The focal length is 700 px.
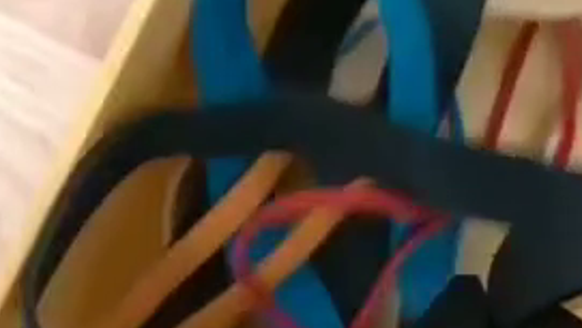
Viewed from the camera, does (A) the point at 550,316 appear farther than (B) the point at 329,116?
No

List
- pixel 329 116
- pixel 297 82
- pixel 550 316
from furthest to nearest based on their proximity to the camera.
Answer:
pixel 297 82 > pixel 329 116 > pixel 550 316

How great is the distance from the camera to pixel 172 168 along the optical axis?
152 millimetres

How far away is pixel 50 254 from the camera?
122mm

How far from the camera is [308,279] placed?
13.8 centimetres

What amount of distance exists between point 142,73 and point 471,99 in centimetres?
7.5

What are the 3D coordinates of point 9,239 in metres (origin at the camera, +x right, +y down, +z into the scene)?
(-0.061, 0.017, 0.167)

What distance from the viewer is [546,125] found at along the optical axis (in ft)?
0.523

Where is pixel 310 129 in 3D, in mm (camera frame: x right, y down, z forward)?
(4, -6, 127)

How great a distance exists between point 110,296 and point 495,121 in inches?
3.66

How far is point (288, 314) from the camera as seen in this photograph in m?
0.137

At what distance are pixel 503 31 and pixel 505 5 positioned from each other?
0.021 m

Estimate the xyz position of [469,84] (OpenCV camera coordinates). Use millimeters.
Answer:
(42, -19, 159)

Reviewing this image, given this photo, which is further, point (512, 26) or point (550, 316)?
point (512, 26)

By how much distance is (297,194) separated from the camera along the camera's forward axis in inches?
5.33

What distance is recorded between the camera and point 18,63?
0.543 ft

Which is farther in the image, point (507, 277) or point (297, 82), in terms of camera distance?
point (297, 82)

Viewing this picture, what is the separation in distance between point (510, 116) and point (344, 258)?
0.183ft

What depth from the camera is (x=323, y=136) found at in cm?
12.6

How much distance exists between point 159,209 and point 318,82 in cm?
4.3

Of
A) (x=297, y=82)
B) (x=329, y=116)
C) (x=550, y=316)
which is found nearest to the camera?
(x=550, y=316)

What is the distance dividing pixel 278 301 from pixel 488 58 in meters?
0.074

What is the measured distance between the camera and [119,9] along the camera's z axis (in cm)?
16.4
